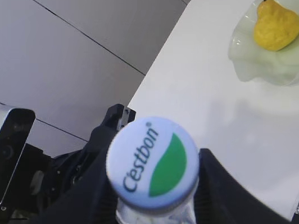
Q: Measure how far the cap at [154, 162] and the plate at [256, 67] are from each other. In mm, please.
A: 431 mm
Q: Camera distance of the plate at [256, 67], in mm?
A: 480 mm
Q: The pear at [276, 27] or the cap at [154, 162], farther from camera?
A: The pear
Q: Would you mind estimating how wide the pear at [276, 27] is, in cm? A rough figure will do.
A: 7 cm
